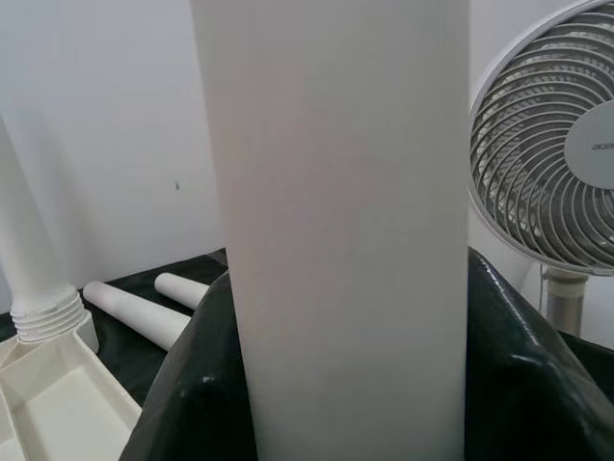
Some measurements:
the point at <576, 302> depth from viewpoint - 43 cm
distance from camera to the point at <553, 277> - 42 cm
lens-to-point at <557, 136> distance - 34 cm
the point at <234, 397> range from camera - 6 cm
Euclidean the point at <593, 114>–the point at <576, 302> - 22 cm
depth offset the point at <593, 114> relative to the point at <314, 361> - 26 cm
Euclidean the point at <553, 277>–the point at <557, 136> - 16 cm
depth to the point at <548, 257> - 38 cm
